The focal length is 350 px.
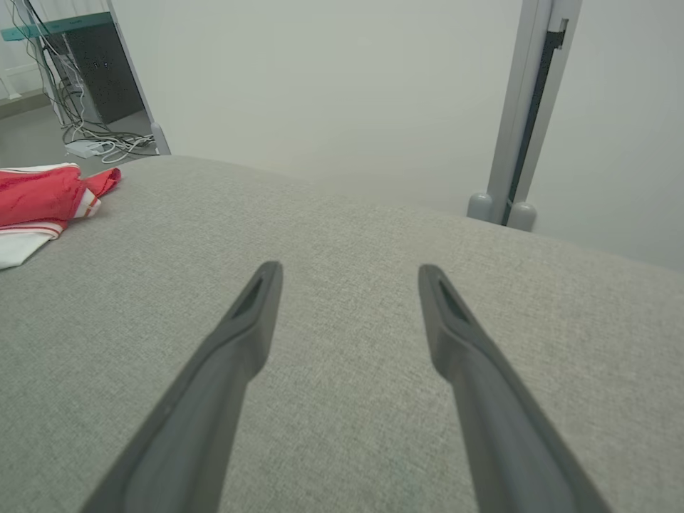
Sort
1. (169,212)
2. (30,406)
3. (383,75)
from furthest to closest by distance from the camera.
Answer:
(383,75), (169,212), (30,406)

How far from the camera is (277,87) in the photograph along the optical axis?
2.311ft

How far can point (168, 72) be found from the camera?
87.1 cm

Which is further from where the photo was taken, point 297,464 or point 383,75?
point 383,75

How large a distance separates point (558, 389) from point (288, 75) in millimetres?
690

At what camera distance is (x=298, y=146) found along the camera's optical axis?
2.502 feet

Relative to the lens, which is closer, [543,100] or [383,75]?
[543,100]

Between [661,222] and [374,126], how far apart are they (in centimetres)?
46.4

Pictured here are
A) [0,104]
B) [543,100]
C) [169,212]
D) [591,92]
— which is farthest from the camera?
[0,104]

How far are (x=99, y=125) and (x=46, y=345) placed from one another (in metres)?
2.024

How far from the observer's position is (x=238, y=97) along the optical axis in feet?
2.565

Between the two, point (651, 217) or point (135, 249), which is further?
point (651, 217)

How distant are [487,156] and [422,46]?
0.195m

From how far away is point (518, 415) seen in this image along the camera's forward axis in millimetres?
63

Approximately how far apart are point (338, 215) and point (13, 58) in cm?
309.1

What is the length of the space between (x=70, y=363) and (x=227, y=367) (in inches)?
8.05

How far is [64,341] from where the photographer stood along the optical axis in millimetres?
227

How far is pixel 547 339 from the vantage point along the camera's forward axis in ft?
0.650

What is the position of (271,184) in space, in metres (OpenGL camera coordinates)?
(-0.085, 0.087, -0.417)

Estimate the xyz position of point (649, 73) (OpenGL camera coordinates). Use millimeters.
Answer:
(362, 217, -378)

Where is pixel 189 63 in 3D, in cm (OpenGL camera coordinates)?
(-35.9, 45.5, -81.2)

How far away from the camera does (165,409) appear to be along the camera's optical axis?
6.2 cm

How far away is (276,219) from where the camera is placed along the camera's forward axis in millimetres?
332
